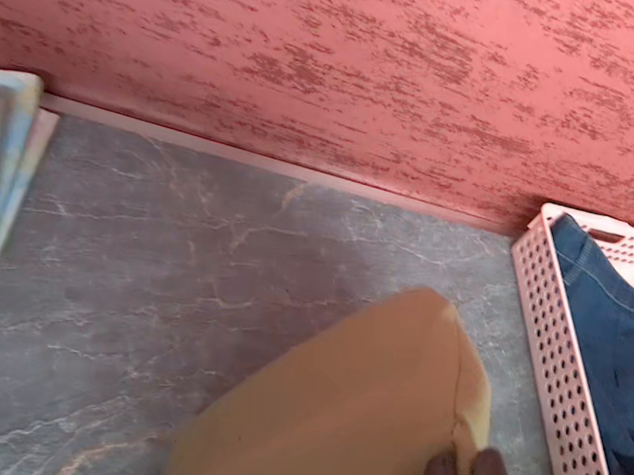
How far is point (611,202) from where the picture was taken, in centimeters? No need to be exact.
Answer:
62
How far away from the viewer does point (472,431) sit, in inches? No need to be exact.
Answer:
4
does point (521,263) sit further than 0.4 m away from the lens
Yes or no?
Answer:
yes
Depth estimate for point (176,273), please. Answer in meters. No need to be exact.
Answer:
0.51
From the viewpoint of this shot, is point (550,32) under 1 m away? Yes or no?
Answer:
yes
